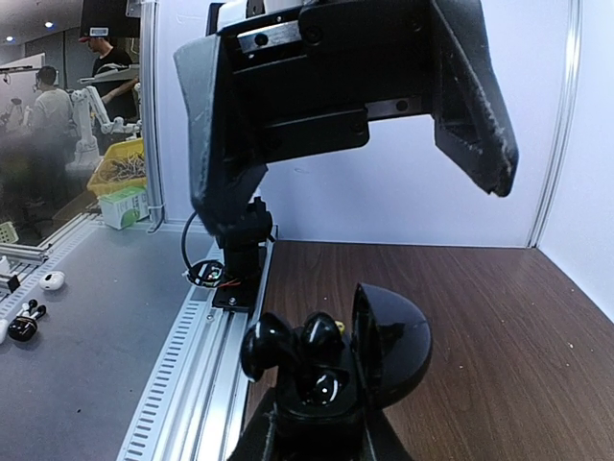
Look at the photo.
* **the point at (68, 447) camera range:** 23.2 centimeters
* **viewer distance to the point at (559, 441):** 26.2 centimeters
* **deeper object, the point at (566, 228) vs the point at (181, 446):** the point at (566, 228)
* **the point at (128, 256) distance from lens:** 60.2 centimeters
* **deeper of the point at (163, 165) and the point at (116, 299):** the point at (163, 165)
